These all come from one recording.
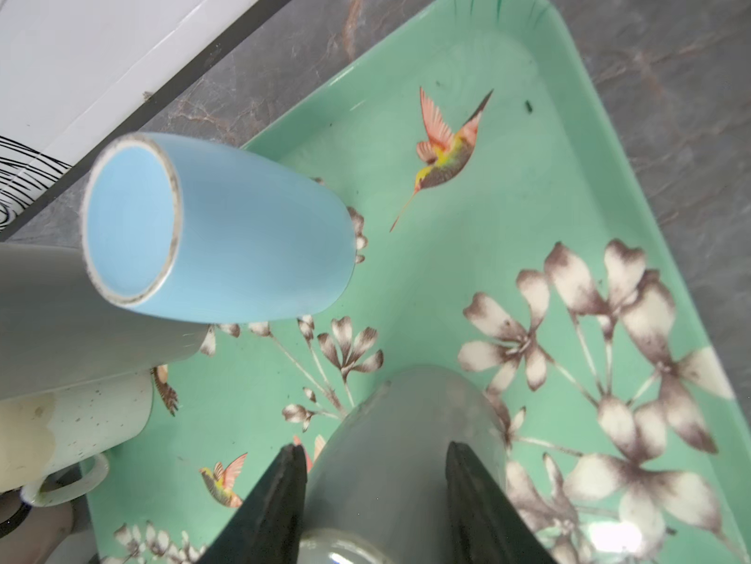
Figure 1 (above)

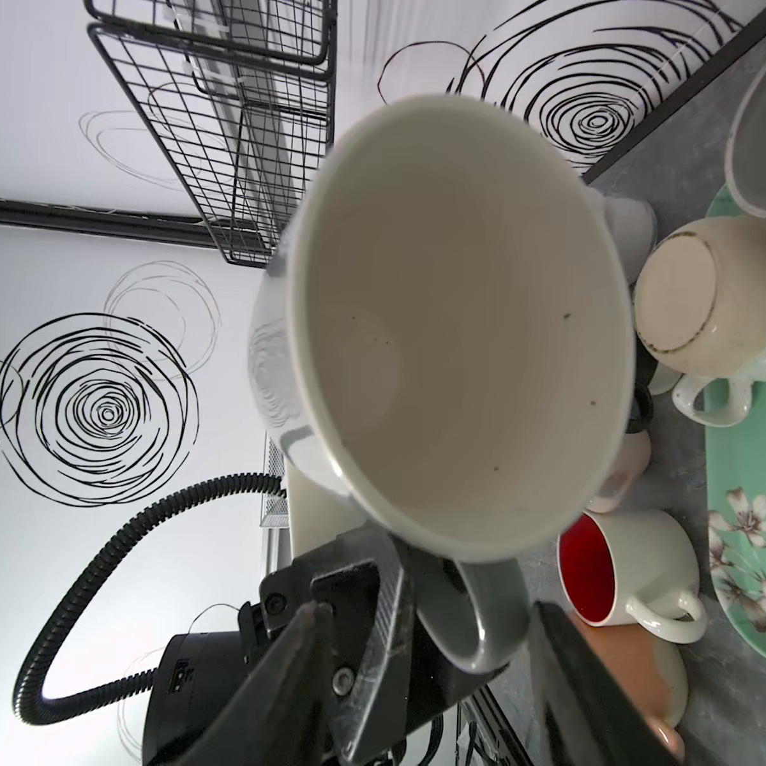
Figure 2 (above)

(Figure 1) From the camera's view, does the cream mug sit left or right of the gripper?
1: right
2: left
2
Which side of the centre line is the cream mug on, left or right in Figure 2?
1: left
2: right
2
